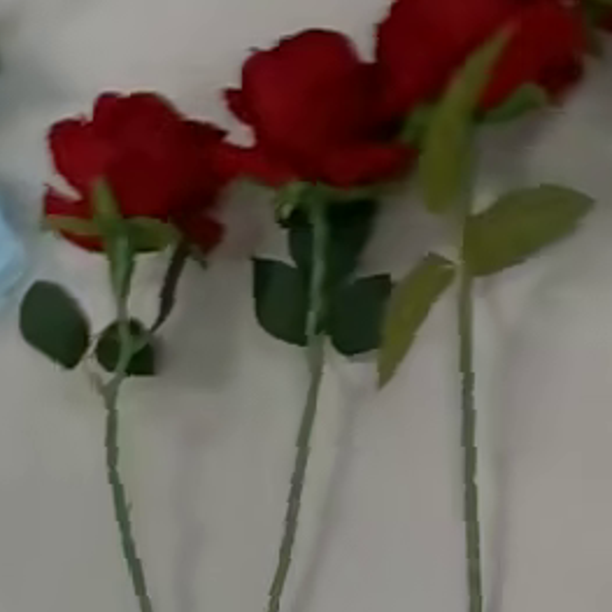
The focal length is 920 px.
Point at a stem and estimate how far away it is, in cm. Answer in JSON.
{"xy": [317, 215], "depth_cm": 40.4}
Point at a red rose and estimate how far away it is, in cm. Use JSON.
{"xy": [438, 12], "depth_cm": 35.1}
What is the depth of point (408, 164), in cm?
40.9
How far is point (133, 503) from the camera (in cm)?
48.8
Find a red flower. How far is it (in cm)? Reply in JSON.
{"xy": [310, 105], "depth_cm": 37.3}
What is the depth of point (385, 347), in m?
0.411
